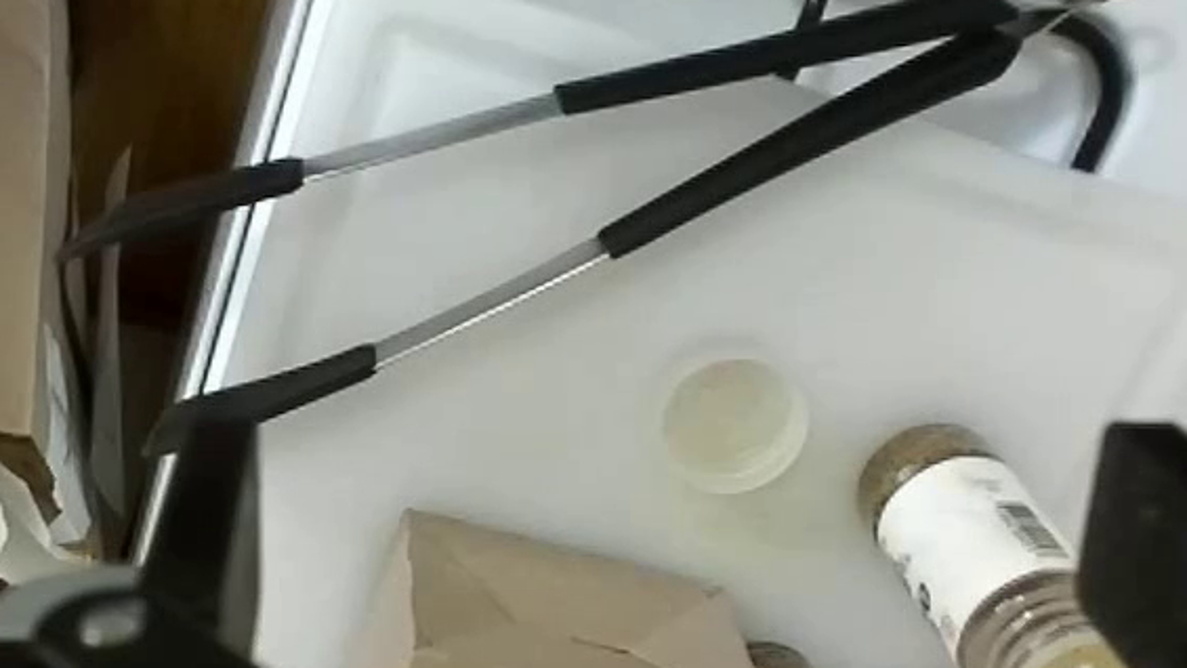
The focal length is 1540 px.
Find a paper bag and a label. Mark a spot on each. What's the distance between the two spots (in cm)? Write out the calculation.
Paper bag: pixel (528, 637), depth ≈ 44.7 cm
Label: pixel (967, 536), depth ≈ 42.4 cm
Gap across the image ≈ 12.3 cm
Depth gap = 44.7 − 42.4 = 2.3 cm
Total distance = √(gap across the image² + depth gap²) = √(12.3² + 2.3²) = 12.5 cm
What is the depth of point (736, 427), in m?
0.464
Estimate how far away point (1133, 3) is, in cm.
46.6
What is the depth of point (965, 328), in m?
0.463
